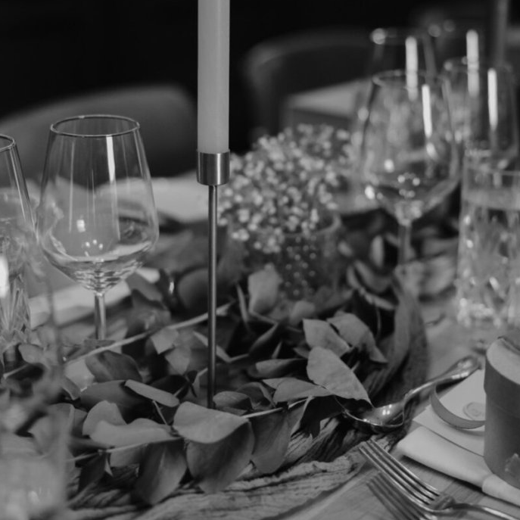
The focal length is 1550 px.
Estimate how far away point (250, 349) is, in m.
1.245
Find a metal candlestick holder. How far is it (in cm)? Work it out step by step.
Position in the image: (213, 177)
Edge pixels: (211, 406), (213, 154)
Size in pixels = sqrt((213 - 211)^2 + (406 - 154)^2) = 252 px
Real size: about 18.3 cm
Distance from the camera = focal length * real size / size in pixels = 1550 * 18.3 / 252 = 112.6 cm
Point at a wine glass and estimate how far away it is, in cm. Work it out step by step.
Position in the image: (96, 203)
Edge pixels: (94, 114), (100, 338)
Size in pixels = sqrt((100 - 94)^2 + (338 - 114)^2) = 224 px
Real size: about 17.5 cm
Distance from the camera = focal length * real size / size in pixels = 1550 * 17.5 / 224 = 121.1 cm
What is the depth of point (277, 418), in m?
1.110
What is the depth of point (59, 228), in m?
1.219
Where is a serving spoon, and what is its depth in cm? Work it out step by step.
Position in the image: (398, 408)
Edge pixels: (358, 423), (478, 359)
Size in pixels = sqrt((478 - 358)^2 + (423 - 359)^2) = 136 px
Real size: about 10.4 cm
Distance from the camera = focal length * real size / size in pixels = 1550 * 10.4 / 136 = 118.5 cm
